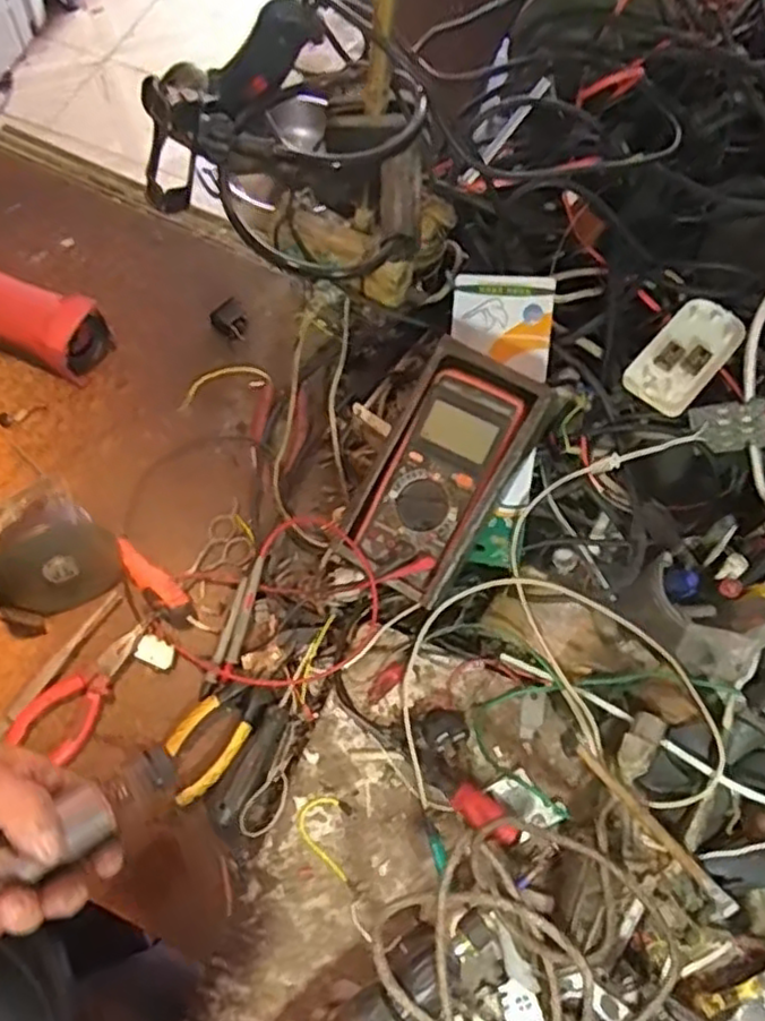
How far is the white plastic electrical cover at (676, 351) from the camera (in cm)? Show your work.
Opposite edges: (725, 308), (643, 402)
Actual span across the line of sight ≈ 10.9 cm
Span in pixels = sqrt((725 - 643)^2 + (402 - 308)^2) = 125 px
Focal length ≈ 740 px
Depth = focal length * actual span / span in pixels = 740 * 10.9 / 125 = 64.5 cm
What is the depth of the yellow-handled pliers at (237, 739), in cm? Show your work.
Opposite edges: (271, 682), (180, 807)
Actual span across the line of sight ≈ 13.2 cm
Span in pixels = sqrt((271 - 180)^2 + (807 - 682)^2) = 155 px
Depth = focal length * actual span / span in pixels = 740 * 13.2 / 155 = 63.0 cm
